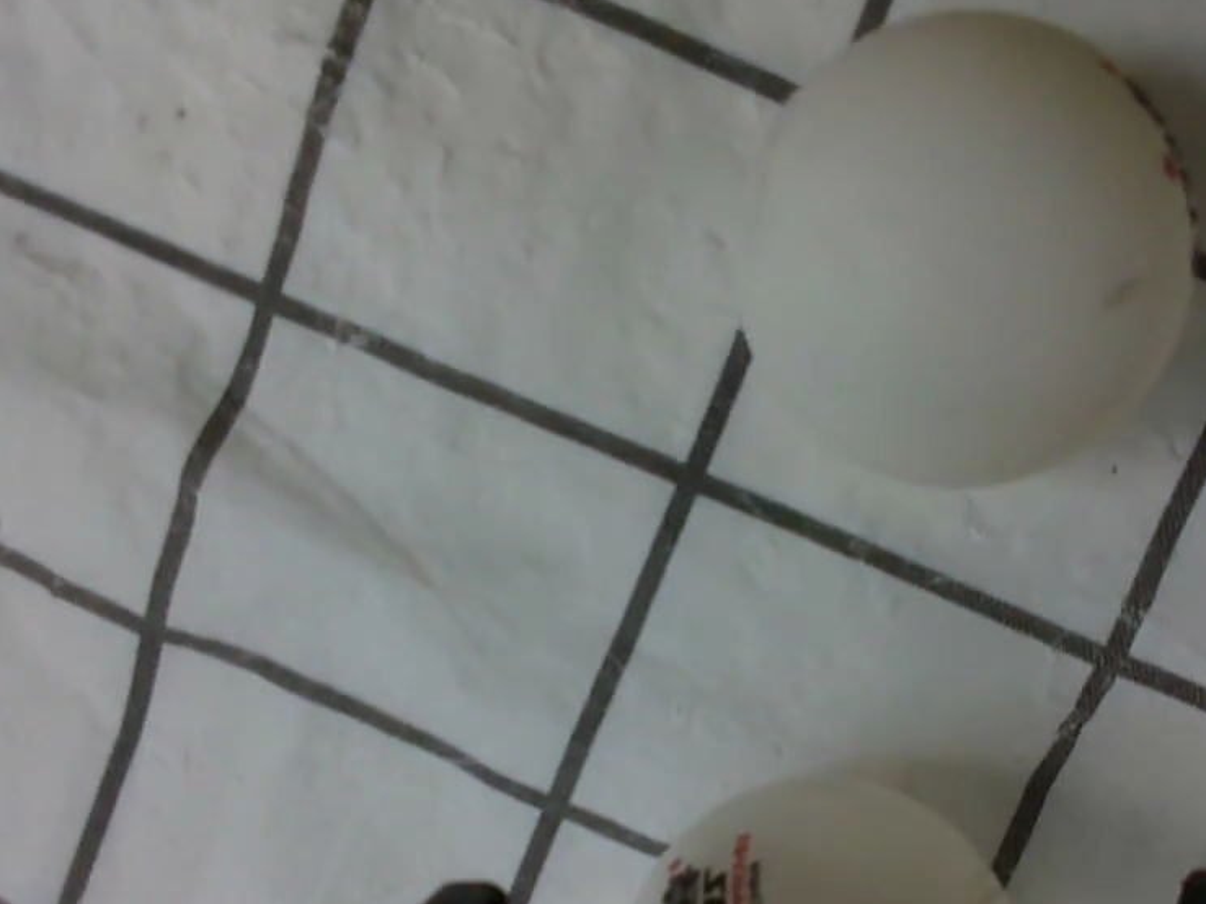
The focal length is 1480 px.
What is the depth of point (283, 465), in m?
0.16
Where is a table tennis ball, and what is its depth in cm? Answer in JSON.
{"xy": [962, 273], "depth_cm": 11.5}
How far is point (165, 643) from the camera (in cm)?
16.4
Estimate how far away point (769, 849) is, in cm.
13.5
